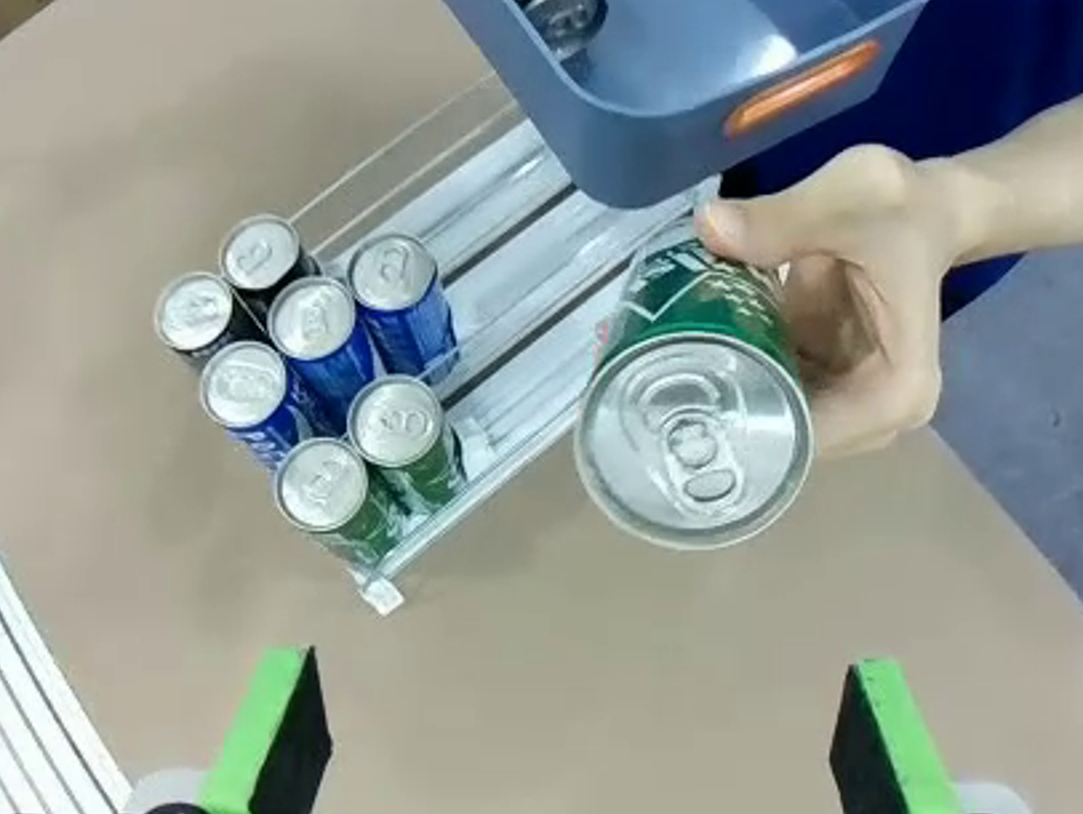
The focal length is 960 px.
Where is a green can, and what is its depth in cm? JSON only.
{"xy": [396, 425], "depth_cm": 51.5}
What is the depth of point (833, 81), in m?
0.403
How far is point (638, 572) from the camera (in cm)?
62.7
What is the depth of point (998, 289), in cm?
166.5
